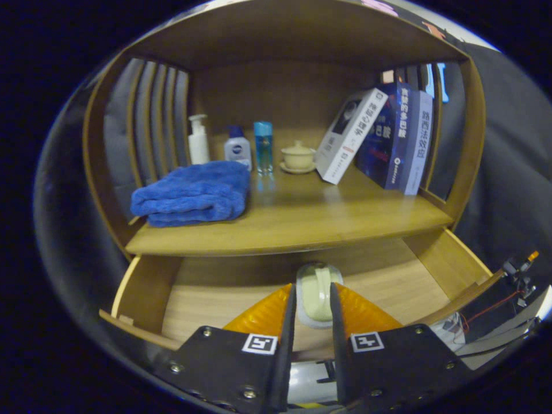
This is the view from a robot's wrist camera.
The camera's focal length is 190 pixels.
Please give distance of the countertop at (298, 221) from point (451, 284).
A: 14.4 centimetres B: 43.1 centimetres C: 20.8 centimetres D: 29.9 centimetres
D
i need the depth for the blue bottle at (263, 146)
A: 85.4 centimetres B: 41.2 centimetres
B
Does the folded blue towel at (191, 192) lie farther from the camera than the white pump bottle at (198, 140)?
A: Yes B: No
B
